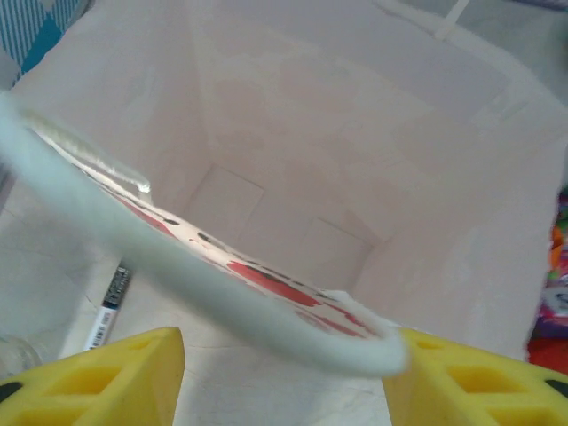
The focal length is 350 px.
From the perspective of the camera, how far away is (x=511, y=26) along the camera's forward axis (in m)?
0.488

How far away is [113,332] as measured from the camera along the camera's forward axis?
0.348 metres

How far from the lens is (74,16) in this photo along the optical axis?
1.626 feet

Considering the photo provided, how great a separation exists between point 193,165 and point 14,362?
0.789ft

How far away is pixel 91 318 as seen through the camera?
0.351m

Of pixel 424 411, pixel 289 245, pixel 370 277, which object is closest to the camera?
pixel 424 411

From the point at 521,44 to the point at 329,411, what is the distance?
0.536 metres

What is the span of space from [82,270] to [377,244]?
315 millimetres

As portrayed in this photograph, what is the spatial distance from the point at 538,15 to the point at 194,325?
2.047 feet

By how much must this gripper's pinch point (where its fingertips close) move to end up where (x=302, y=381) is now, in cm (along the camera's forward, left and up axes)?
(25.6, -2.3, -13.3)

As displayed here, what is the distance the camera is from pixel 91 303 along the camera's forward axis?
355 mm

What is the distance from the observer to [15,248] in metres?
0.365

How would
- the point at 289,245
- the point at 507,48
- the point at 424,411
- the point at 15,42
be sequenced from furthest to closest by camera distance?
the point at 507,48 > the point at 15,42 > the point at 289,245 > the point at 424,411

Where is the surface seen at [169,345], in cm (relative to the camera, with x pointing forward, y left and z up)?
(8.2, 2.6, -3.1)

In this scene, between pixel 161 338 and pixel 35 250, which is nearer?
pixel 161 338

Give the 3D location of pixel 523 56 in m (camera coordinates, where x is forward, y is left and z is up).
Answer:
(0.475, -0.337, 0.218)

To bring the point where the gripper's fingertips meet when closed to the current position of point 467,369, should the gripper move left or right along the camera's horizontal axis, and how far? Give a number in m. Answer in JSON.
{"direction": "right", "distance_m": 0.037}

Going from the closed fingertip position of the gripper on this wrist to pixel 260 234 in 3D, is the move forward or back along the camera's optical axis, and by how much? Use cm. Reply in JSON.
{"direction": "forward", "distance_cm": 29.3}

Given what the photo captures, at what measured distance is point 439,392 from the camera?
6.1 centimetres

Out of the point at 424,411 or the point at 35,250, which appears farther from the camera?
the point at 35,250

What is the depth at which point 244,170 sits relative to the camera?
38.4cm

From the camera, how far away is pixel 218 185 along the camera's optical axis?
0.398 m

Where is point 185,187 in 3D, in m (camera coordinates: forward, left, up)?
(0.362, 0.097, 0.027)

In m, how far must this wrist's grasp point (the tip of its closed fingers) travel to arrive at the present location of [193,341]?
0.289

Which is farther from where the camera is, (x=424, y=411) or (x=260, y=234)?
(x=260, y=234)

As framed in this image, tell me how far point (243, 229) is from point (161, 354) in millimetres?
309

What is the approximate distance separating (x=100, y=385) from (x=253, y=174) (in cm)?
32.0
